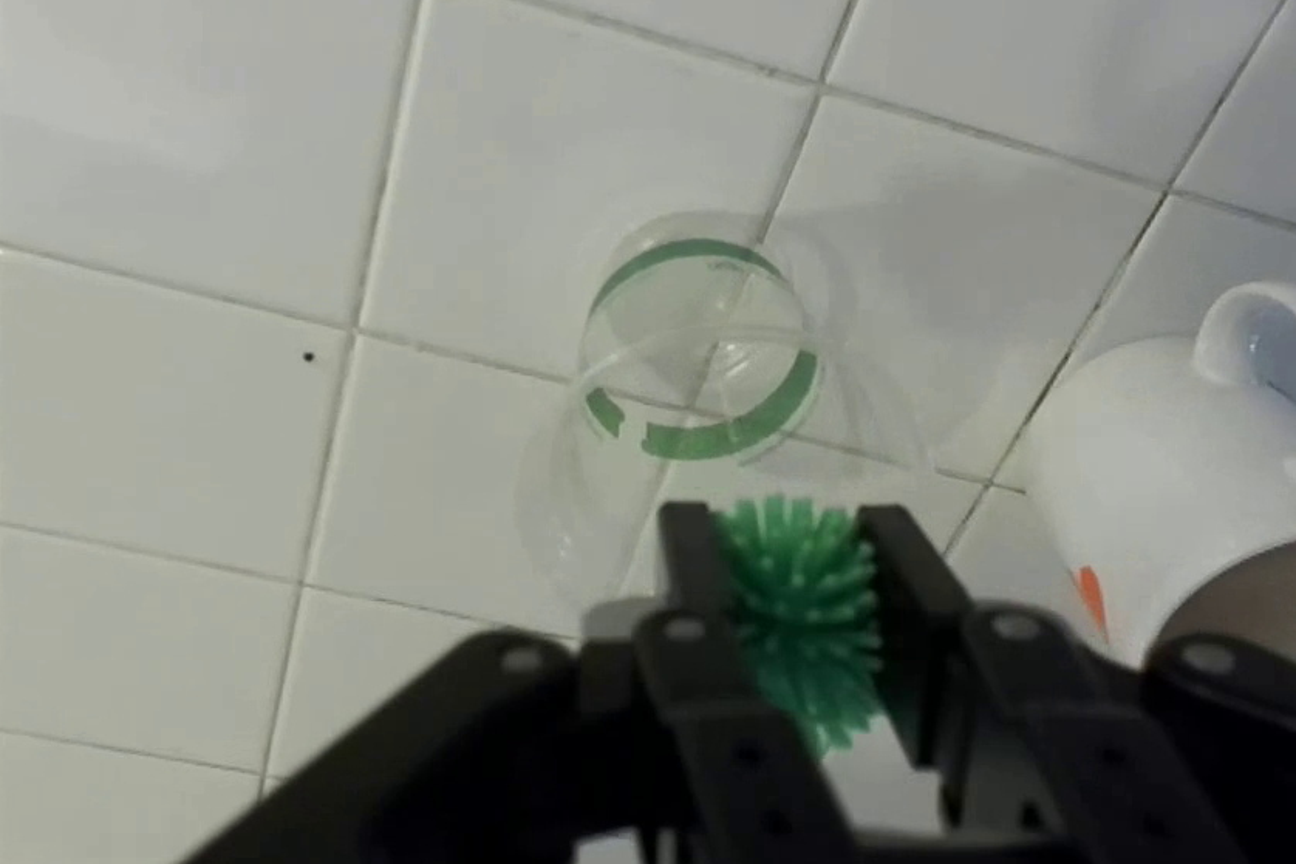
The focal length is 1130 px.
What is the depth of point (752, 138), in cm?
32.5
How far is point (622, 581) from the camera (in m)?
0.420
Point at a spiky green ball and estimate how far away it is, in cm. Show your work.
Location: (798, 555)
Edges: (789, 501), (828, 750)
Apparent span = sqrt((828 - 789)**2 + (750 - 501)**2) = 252 px
Actual span ~ 3.6 cm
Distance = focal length * actual span / apparent span = 1130 * 3.6 / 252 = 16.1 cm
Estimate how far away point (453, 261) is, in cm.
34.6
